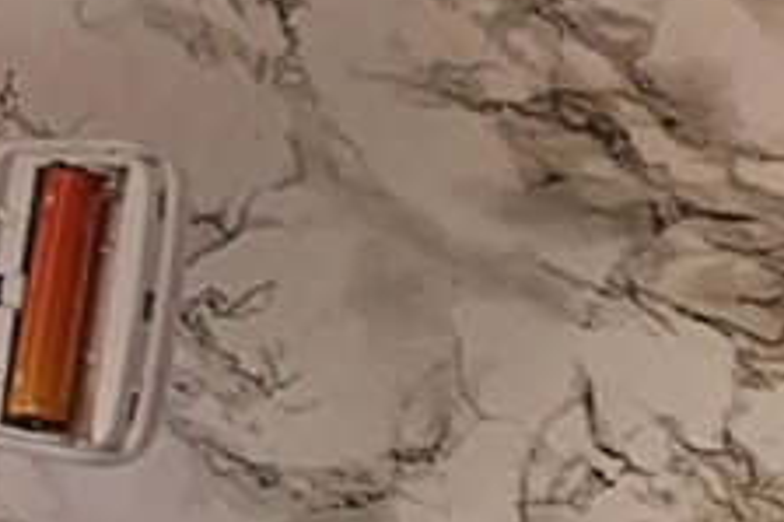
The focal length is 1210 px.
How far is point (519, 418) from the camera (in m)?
0.318
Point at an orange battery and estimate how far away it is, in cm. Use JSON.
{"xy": [71, 218], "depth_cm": 19.3}
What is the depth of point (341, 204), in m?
0.362
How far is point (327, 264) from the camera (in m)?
0.358
